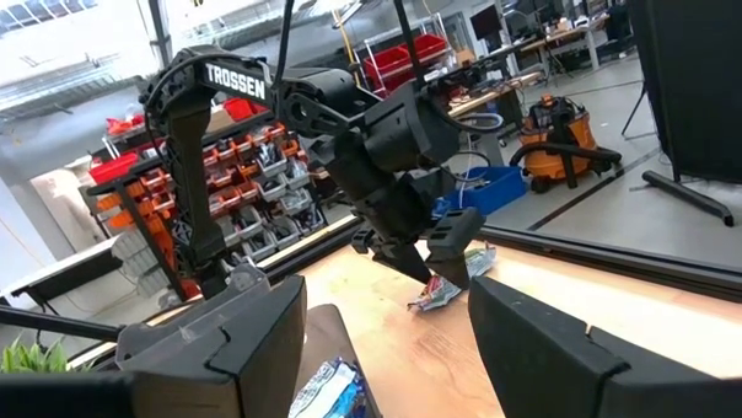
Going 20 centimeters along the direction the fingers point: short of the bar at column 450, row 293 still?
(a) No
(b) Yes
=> (b)
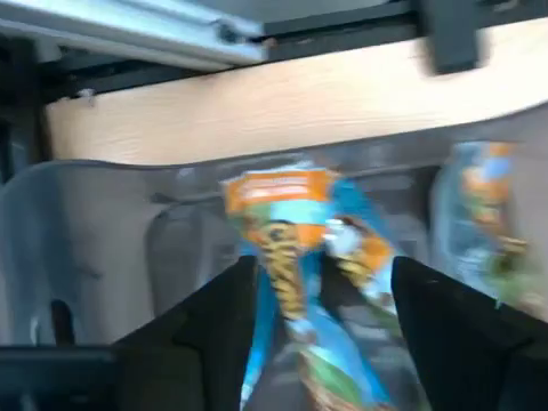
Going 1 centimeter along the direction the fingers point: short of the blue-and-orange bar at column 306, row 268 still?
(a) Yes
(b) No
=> (a)
